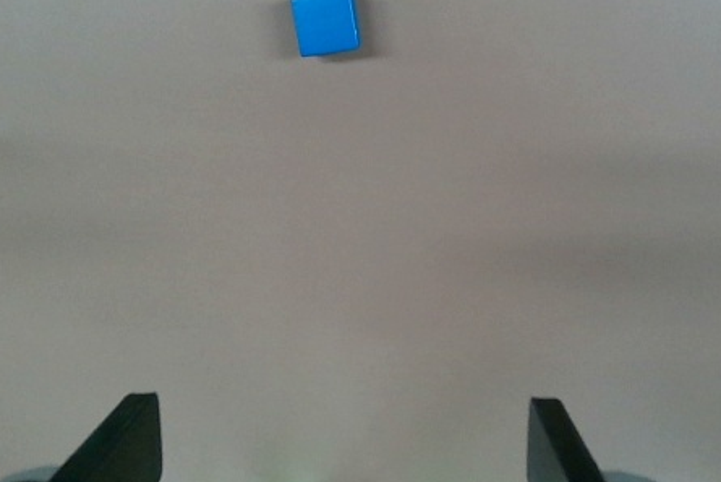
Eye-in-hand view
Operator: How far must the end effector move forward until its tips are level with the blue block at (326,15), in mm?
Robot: Approximately 368 millimeters
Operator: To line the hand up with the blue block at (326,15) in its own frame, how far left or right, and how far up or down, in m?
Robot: Left: 0.040 meters; up: 0.156 meters
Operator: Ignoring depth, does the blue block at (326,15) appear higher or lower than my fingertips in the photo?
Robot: Higher
